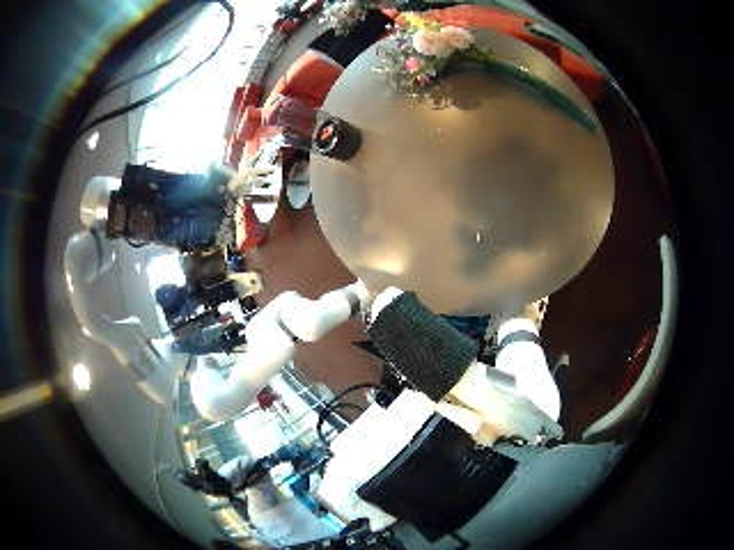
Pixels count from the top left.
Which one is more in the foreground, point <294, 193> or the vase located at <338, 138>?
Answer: the vase located at <338, 138>
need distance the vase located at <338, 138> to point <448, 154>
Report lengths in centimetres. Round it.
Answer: 27 cm
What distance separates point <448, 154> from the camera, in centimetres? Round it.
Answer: 31 cm
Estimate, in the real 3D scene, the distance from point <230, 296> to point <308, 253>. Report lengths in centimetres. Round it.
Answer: 213 cm
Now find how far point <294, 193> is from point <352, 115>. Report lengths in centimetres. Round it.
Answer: 179 cm
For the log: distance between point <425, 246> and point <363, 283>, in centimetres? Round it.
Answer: 23 cm
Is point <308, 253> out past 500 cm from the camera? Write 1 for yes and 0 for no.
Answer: 0
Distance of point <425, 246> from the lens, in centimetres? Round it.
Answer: 39 cm
